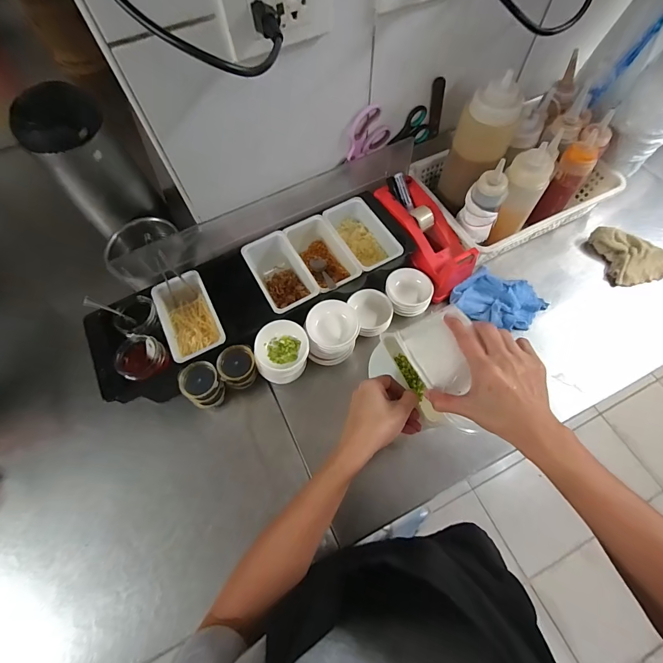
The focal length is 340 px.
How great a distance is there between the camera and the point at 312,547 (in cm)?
33.4

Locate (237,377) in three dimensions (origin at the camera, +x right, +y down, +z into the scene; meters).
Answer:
(-0.130, 0.063, 0.471)

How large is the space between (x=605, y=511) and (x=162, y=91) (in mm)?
594

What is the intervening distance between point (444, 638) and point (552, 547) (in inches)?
44.19

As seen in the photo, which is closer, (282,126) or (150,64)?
(150,64)

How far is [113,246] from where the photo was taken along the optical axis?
0.579 meters

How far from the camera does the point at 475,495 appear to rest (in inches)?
47.19

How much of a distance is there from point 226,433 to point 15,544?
0.297 meters

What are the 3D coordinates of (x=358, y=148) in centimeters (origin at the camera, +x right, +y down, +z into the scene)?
(4.5, -29.9, 55.4)

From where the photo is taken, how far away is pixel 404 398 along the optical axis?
15.39 inches

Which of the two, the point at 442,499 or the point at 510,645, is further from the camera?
the point at 442,499

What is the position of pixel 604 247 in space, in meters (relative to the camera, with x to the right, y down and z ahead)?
(0.482, -0.147, 0.600)

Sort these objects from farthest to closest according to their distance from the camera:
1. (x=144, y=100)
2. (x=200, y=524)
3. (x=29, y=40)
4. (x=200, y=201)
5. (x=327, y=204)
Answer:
(x=29, y=40), (x=327, y=204), (x=200, y=201), (x=200, y=524), (x=144, y=100)

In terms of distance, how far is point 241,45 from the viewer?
364mm

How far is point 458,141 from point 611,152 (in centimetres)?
28.3

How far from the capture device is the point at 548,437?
12.23 inches

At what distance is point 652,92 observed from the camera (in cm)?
49.6

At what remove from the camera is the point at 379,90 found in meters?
0.493

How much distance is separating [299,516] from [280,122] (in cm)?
49.7

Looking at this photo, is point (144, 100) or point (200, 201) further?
point (200, 201)

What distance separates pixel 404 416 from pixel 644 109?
592 millimetres

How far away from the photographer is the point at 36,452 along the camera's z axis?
20.12 inches

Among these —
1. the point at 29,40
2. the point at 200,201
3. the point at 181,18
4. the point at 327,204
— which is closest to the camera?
the point at 181,18
